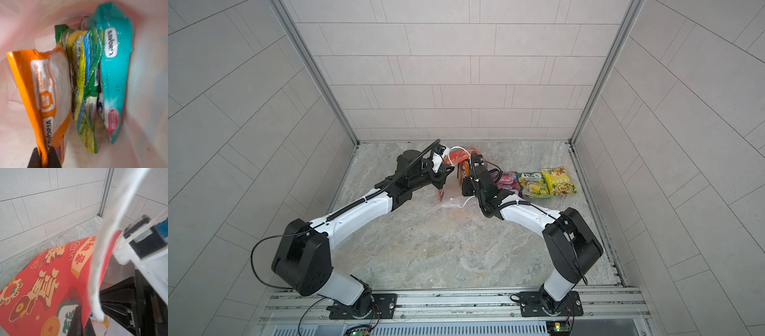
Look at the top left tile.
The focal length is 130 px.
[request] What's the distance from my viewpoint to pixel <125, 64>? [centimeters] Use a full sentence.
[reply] Along the camera's viewing axis, pixel <125, 64> is 13.2 centimeters out.
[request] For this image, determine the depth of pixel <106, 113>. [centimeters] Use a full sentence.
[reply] From the lens, pixel <106, 113> is about 15.1 centimeters away.
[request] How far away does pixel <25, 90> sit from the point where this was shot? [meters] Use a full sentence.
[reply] In this image, the depth of pixel <25, 90> is roughly 0.068 meters.
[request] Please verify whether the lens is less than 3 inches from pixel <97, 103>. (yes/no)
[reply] no
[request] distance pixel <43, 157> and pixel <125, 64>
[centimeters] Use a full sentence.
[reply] Going straight from pixel <43, 157> to pixel <125, 64> covers 10.1 centimeters.
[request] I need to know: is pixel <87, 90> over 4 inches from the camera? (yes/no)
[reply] yes
